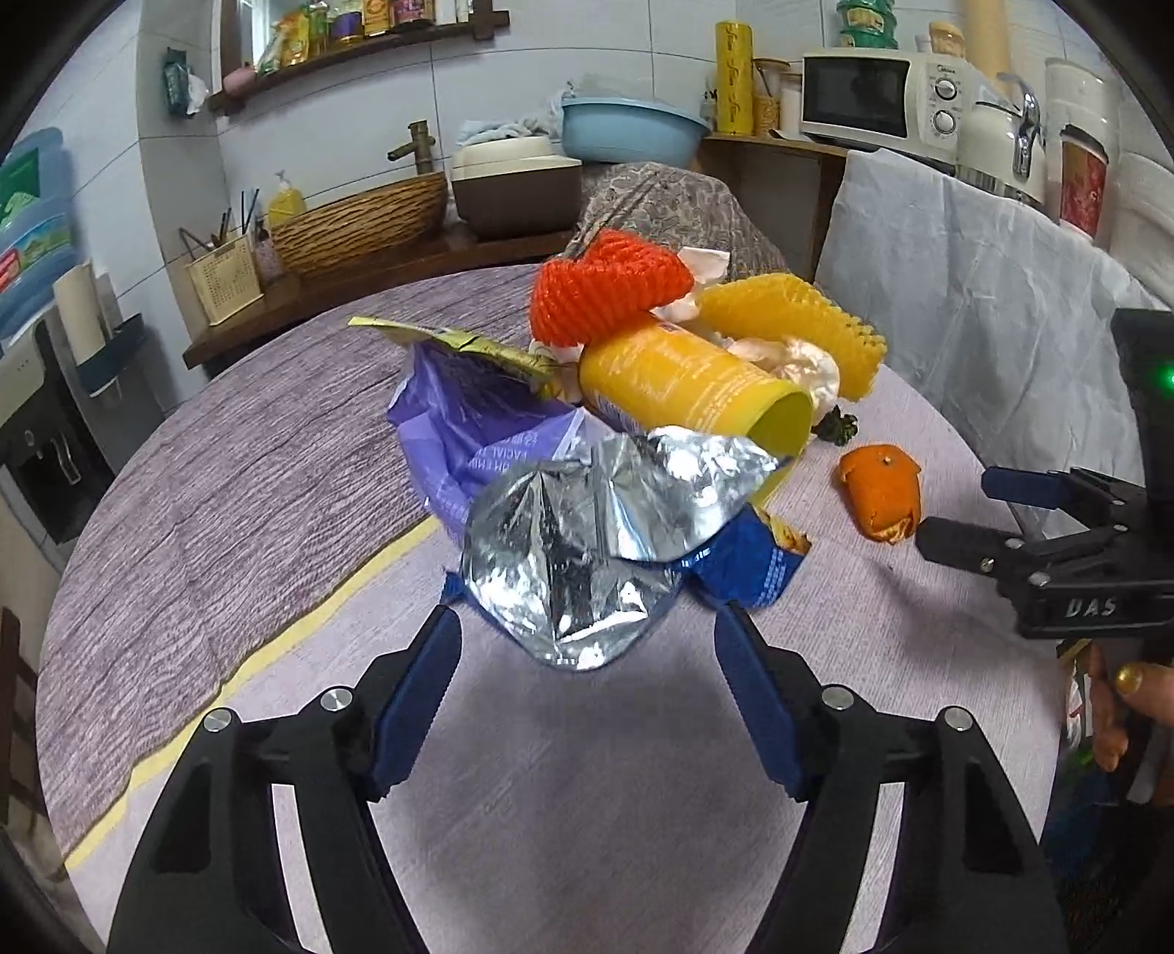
**I want to know how far the yellow cup at 662,376 is from the camera. Report lengths in meters.**
Somewhere near 0.201 m.

**the foil wrapper at 552,531 how wide
Report lengths in meters.**
That'd be about 0.062 m.

**Can you see whether the wicker basin or the purple bag is farther from the camera?**
I think the wicker basin.

**What's the 3D distance the purple bag at 467,422 to the wicker basin at 397,213? Report lengths in meters.**
Estimated: 0.680 m.

